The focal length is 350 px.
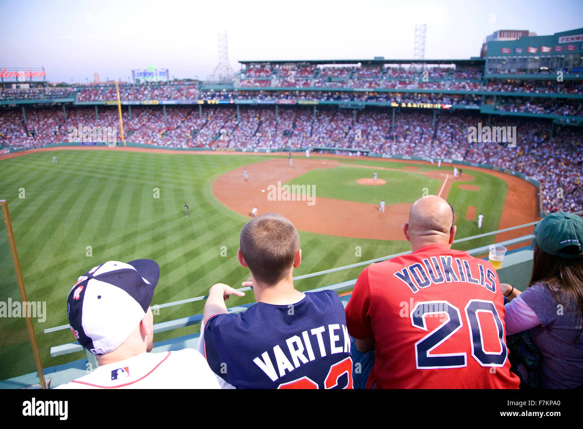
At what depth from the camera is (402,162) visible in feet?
134

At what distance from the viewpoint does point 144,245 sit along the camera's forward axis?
16844 mm

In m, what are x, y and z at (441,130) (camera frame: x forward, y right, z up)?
(45.28, 19.25, 10.73)

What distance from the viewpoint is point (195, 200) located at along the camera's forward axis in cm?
2434

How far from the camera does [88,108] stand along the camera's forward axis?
5622cm

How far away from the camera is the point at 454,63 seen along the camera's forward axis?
161 feet

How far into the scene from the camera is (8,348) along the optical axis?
12.1 feet

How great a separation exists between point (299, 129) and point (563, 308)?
1951 inches

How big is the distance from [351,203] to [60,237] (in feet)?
56.9

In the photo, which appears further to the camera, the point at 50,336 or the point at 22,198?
the point at 22,198

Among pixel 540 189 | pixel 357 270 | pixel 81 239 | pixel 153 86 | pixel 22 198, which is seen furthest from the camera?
pixel 153 86

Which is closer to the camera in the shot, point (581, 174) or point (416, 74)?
point (581, 174)

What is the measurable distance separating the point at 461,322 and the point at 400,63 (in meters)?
56.5

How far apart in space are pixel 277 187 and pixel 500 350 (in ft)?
87.0

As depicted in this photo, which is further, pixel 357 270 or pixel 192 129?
pixel 192 129

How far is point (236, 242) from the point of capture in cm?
1767

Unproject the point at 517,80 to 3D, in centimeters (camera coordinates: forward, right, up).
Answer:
(4122, 2643, 1569)

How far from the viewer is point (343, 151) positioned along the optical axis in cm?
4581

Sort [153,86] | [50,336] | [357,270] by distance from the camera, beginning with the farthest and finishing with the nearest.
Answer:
[153,86]
[357,270]
[50,336]

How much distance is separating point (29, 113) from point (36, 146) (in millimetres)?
8873

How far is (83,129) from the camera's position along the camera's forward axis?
5241 centimetres

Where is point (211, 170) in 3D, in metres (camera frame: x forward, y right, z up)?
(34.44, -7.86, 4.27)

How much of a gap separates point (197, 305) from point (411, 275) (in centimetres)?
1100
